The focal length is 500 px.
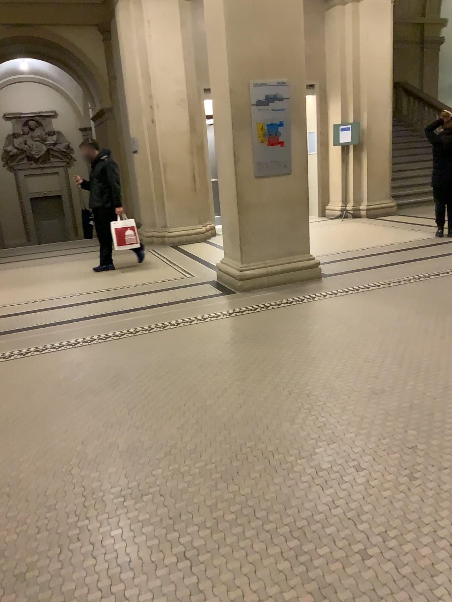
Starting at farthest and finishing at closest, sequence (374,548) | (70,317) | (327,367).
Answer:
1. (70,317)
2. (327,367)
3. (374,548)

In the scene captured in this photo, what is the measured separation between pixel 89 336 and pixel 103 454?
74.8 inches

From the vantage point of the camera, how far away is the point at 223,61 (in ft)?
15.8

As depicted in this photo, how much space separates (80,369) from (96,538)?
1.79 metres

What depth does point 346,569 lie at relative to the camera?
5.59 feet

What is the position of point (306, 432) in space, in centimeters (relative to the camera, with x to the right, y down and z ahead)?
(41, 71, 254)

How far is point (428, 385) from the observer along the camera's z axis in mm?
2896

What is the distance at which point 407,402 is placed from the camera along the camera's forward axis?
2.74 meters

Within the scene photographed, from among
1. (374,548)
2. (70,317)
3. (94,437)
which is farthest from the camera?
(70,317)

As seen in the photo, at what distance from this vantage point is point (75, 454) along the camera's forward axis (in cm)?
252

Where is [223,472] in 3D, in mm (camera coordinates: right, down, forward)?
(-6, 815, 2279)

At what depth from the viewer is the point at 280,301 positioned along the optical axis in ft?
15.7

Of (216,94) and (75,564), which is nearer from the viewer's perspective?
(75,564)

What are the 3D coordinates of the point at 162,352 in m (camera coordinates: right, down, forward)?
(-0.47, 0.44, 3.78)

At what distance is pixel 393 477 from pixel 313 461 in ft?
1.17

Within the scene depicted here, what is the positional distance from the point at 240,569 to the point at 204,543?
183 mm

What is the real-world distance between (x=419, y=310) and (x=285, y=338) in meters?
1.23

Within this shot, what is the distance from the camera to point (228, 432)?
261cm

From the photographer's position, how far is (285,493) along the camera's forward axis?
211cm

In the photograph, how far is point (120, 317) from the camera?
472cm

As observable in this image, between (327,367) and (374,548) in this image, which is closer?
(374,548)

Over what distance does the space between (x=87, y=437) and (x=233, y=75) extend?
148 inches
